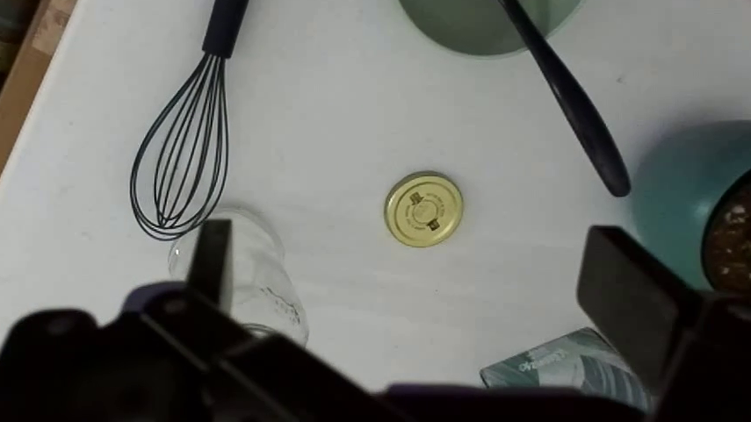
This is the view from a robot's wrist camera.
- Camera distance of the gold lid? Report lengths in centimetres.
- Approx. 52.7 cm.
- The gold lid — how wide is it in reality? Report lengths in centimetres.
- Approx. 6.4 cm.
